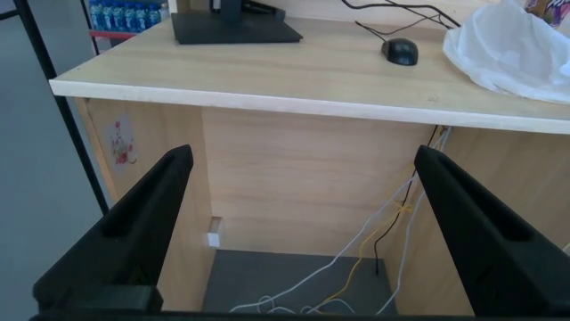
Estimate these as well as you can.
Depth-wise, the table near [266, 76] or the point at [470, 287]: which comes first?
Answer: the point at [470, 287]
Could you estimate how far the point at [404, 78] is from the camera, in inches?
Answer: 16.8 inches
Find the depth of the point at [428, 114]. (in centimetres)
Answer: 35.4 centimetres
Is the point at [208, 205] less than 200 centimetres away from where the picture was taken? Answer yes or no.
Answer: yes
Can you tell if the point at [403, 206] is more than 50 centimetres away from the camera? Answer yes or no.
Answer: yes
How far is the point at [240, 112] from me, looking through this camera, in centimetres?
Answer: 84.0 centimetres
